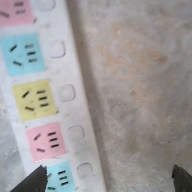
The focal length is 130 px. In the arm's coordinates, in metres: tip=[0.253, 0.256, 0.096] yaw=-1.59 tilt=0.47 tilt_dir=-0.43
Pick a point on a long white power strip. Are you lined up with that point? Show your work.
Long white power strip: pixel (78, 114)
Spot straight below the gripper: (97, 146)
Error right in the picture ≈ -0.021 m
Error up in the picture ≈ 0.035 m
Picture right, in the arm's axes = (cos(yaw), sin(yaw)) = (cos(-1.59), sin(-1.59)) = (-0.019, -1.000)
Picture up, in the arm's axes = (-sin(yaw), cos(yaw)) = (1.000, -0.019)
Move = error right × picture right + error up × picture up = -0.021 × (-0.019, -1.000) + 0.035 × (1.000, -0.019) = (0.035, 0.020) m
Target = tip + move = (0.253, 0.256) + (0.035, 0.020) = (0.288, 0.276) m
Length of the move = √(0.035² + 0.020²) = 0.040 m
Lined up (within 0.02 m)? 0.040 ≥ 0.02, so no
